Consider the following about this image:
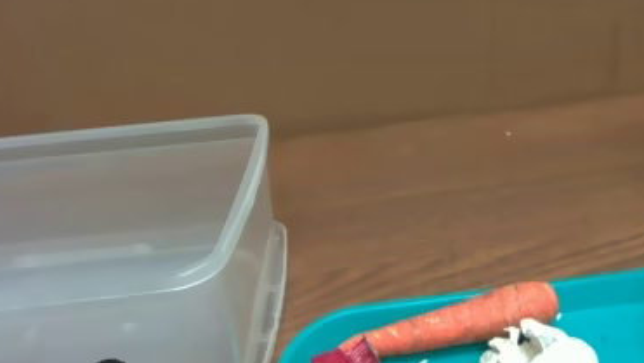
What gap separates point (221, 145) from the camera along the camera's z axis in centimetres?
39.8

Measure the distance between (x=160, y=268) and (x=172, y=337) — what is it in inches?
7.32

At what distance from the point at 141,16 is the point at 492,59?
356 mm

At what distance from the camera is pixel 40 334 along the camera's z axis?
0.848 ft

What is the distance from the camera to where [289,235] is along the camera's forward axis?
45.6 centimetres

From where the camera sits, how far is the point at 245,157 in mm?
402

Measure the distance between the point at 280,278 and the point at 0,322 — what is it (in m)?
0.18

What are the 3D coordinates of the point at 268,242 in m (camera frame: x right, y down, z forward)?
(-0.033, 0.040, 0.377)

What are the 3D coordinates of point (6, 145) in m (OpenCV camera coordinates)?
(-0.210, -0.024, 0.415)

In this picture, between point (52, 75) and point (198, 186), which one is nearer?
point (198, 186)

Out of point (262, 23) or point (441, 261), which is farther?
point (262, 23)

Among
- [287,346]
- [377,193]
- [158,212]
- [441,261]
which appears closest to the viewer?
[287,346]

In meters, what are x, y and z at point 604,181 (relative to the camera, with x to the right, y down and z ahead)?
(0.243, 0.000, 0.455)

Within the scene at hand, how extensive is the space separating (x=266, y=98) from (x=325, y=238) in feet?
0.73

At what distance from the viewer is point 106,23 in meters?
0.58

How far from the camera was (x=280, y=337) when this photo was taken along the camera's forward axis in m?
0.35

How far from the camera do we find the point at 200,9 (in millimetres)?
572

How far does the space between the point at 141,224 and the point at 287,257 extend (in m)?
0.11

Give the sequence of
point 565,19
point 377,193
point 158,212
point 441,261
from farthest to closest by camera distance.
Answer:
1. point 565,19
2. point 377,193
3. point 158,212
4. point 441,261

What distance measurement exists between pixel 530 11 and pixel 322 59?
0.735 ft

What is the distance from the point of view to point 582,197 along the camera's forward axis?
1.441ft

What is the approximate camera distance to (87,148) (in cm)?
41.1

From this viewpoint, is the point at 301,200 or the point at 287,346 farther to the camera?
the point at 301,200
